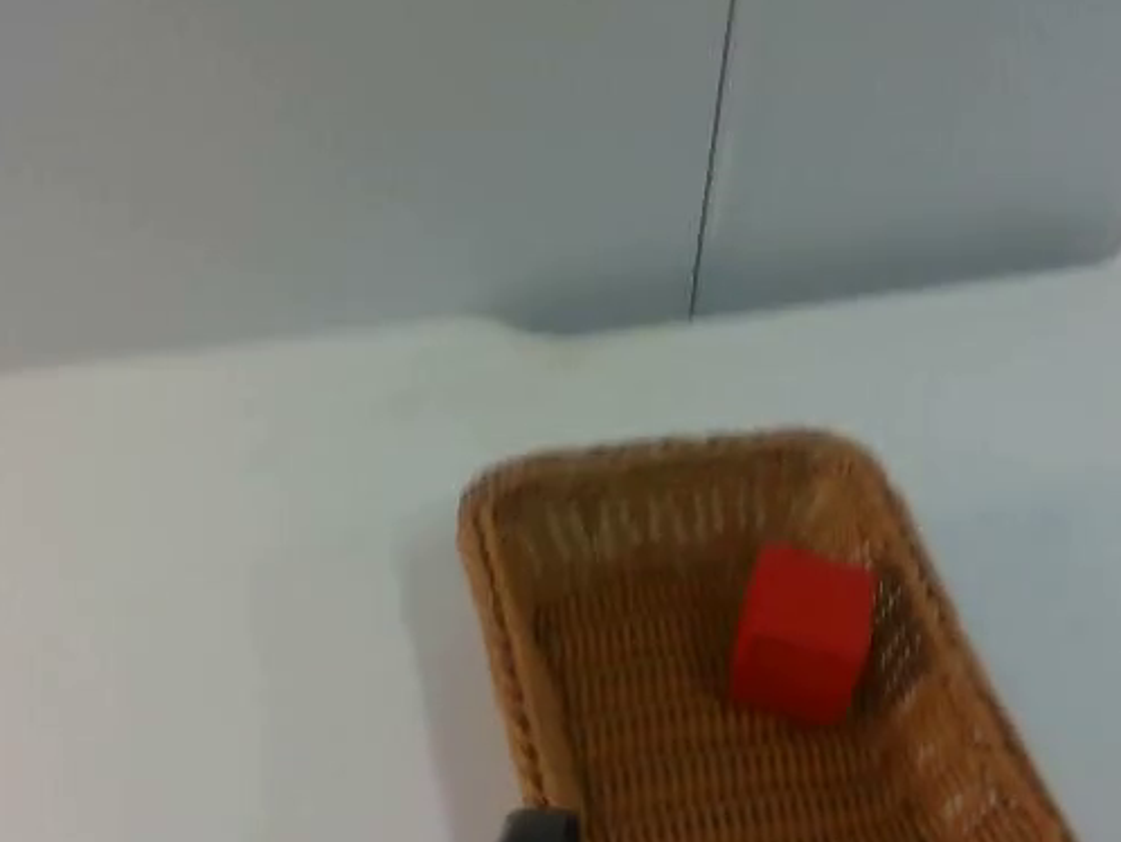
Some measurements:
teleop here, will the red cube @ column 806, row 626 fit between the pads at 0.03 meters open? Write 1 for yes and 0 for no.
0
